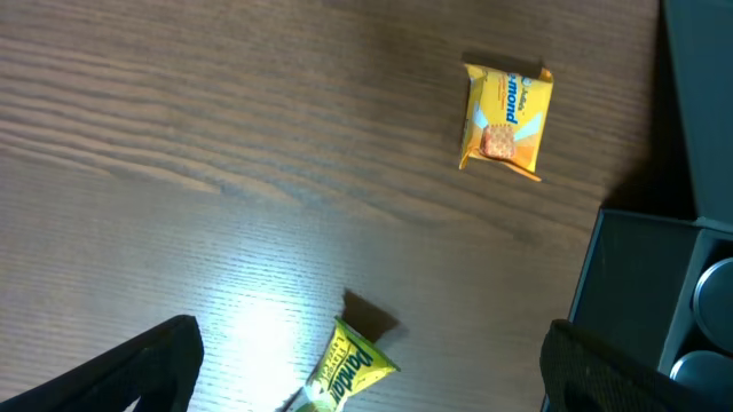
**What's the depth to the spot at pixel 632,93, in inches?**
10.8 inches

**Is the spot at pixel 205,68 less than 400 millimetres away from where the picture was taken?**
yes

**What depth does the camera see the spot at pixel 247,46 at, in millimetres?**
256 millimetres

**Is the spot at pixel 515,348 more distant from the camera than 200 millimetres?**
yes

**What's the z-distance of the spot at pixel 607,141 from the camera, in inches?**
11.0 inches

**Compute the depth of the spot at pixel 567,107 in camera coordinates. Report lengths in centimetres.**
27.4 centimetres

